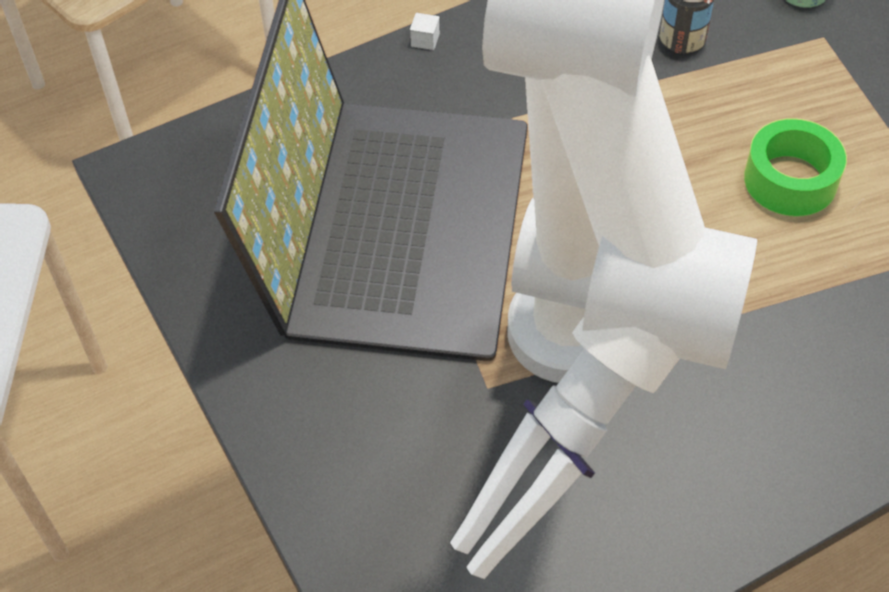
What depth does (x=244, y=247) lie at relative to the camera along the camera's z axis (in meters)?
1.350

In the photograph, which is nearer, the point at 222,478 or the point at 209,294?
the point at 209,294

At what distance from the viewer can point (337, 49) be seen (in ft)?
9.842

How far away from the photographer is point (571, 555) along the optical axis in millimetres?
1319

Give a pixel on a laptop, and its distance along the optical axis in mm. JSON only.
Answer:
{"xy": [369, 209], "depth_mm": 1559}

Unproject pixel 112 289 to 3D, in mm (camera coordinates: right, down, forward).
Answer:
(-655, -12, 2625)

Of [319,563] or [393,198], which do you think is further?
[393,198]

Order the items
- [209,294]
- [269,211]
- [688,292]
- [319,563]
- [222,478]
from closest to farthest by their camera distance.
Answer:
[688,292], [319,563], [269,211], [209,294], [222,478]

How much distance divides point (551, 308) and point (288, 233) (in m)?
0.309

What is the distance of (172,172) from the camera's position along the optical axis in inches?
63.54

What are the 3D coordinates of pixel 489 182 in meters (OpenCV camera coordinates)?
(0.053, -0.135, 1.581)

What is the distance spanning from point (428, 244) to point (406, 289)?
0.068m

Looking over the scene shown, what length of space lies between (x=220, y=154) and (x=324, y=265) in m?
0.227

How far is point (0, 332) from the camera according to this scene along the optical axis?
2.016 m

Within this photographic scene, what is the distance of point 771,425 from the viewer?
140.0 centimetres

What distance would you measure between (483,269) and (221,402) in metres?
0.328

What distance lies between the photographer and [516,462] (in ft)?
3.424

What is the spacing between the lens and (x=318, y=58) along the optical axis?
1.565m
